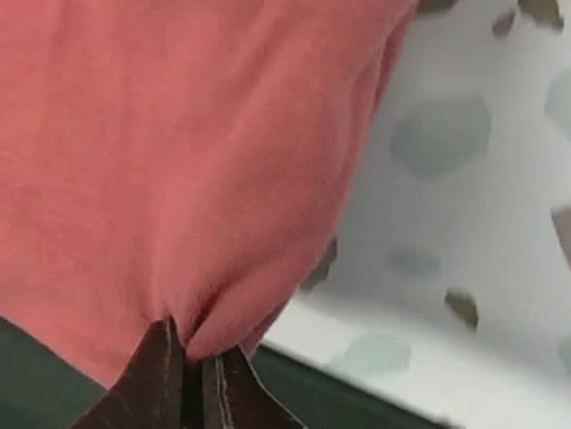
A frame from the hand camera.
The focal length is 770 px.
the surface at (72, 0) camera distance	0.152m.
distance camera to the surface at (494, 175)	0.155m.
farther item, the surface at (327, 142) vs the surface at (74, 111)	The surface at (74, 111).
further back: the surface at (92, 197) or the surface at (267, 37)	The surface at (92, 197).
